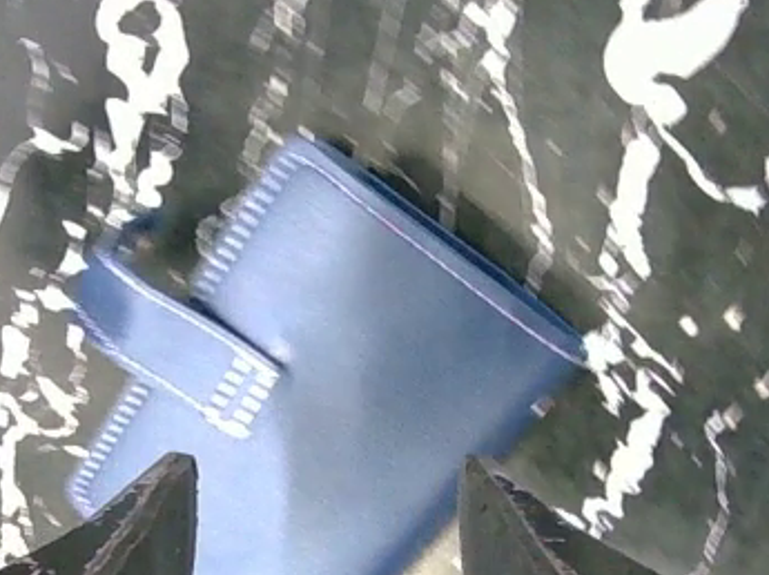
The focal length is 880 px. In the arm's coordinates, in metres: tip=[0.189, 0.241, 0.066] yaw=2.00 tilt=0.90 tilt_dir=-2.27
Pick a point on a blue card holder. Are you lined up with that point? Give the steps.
Blue card holder: at (344, 351)
Where the gripper would land if lowered vertically: (416, 451)
Gap right in the picture ~ -0.014 m
Gap up in the picture ~ 0.021 m
Picture right, in the arm's axes = (cos(yaw), sin(yaw)) = (cos(2.00), sin(2.00)) = (-0.416, 0.909)
Picture up, in the arm's axes = (-sin(yaw), cos(yaw)) = (-0.909, -0.416)
Move = gap right * picture right + gap up * picture up = -0.014 * (-0.416, 0.909) + 0.021 * (-0.909, -0.416) = (-0.013, -0.021) m
New position = tip + move = (0.189, 0.241) + (-0.013, -0.021) = (0.176, 0.220) m
Length of the move = sqrt((-0.013)**2 + (-0.021)**2) = 0.025 m
Lined up (within 0.02 m)? 0.025 >= 0.02, so no
